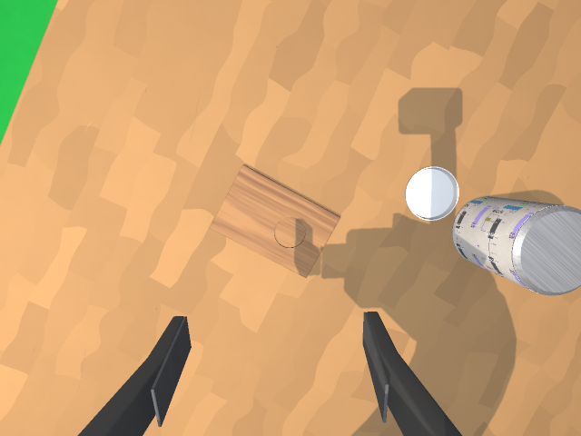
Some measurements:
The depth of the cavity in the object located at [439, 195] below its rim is 0.7 centimetres.
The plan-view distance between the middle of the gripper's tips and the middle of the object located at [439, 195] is 16.9 centimetres.
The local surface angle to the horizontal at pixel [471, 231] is 90°.
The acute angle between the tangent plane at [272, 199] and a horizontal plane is 0°.
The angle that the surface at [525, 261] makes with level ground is 2°.
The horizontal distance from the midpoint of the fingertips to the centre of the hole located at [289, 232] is 1.7 centimetres.
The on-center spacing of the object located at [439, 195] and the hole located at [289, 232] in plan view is 15.3 centimetres.
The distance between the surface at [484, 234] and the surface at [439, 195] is 7.1 centimetres.
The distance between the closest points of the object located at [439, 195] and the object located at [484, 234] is 0.9 centimetres.
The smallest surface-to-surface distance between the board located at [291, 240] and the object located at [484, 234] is 12.2 centimetres.
